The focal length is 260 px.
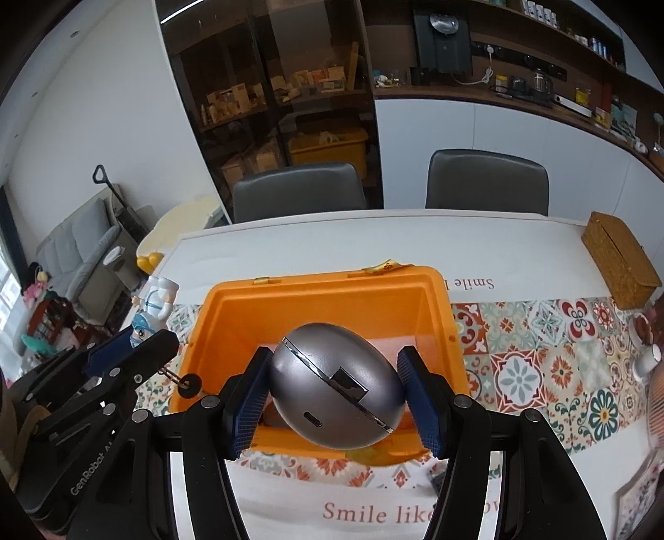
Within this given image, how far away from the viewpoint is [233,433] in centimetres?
6.6

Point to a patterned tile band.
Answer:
(539, 353)

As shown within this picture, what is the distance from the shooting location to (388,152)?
90.6 centimetres

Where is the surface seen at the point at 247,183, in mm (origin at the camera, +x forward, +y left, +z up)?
(656, 251, 292)

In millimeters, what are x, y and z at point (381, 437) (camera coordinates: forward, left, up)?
(96, -20, -65)

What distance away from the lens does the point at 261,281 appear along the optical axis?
31.2 cm

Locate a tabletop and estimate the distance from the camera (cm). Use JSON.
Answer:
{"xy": [290, 236], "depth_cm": 61.4}

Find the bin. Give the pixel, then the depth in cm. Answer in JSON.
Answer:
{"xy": [439, 324], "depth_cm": 24.0}

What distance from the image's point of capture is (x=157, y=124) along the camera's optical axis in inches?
43.22

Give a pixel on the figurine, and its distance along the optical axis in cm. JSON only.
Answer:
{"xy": [155, 307], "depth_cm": 12.8}

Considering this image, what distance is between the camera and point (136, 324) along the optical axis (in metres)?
0.12

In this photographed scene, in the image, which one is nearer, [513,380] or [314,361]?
[314,361]

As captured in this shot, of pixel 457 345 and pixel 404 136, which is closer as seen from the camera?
pixel 457 345

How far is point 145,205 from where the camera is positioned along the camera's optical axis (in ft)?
5.21

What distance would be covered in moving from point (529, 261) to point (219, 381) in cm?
61.8

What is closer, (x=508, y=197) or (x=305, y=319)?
(x=305, y=319)

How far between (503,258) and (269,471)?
1.890ft

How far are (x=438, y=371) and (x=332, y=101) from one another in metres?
1.51

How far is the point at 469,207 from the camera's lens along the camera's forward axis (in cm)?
59.6

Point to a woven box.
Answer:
(618,261)

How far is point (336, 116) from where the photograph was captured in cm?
119.2

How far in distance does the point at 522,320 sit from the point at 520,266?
140 mm
